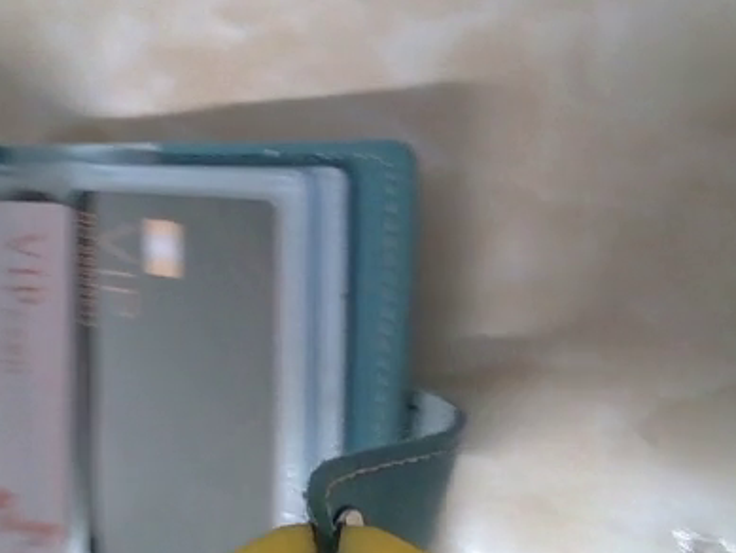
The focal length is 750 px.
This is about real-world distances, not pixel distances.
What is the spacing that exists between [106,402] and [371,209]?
0.07m

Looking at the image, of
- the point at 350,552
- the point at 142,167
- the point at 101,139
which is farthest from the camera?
the point at 101,139

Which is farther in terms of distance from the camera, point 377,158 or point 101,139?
point 101,139

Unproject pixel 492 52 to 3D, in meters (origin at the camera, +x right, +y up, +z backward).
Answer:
(0.023, 0.041, -0.137)

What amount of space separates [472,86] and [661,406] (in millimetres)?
66

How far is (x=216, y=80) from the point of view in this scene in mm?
160

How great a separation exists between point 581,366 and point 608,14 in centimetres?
6.1

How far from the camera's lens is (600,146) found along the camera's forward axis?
0.430 ft

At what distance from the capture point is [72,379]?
15.9 cm

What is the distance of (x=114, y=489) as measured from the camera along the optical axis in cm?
15.8

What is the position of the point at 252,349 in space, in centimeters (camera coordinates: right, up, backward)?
(-2.1, -1.3, -13.5)

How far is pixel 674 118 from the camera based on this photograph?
0.415 ft

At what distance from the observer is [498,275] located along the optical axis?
0.14m

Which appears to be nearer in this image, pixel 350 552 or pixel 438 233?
pixel 350 552

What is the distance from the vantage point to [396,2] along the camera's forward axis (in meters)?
0.14

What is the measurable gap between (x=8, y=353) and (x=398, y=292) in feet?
0.27

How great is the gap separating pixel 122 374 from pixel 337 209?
0.06 m

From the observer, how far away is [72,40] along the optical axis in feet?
0.57

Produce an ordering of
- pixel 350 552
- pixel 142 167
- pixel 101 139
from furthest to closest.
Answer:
1. pixel 101 139
2. pixel 142 167
3. pixel 350 552

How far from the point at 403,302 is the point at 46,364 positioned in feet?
0.26

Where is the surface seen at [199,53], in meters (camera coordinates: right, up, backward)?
(-0.037, 0.049, -0.161)

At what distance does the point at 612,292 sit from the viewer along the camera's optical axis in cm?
13.2
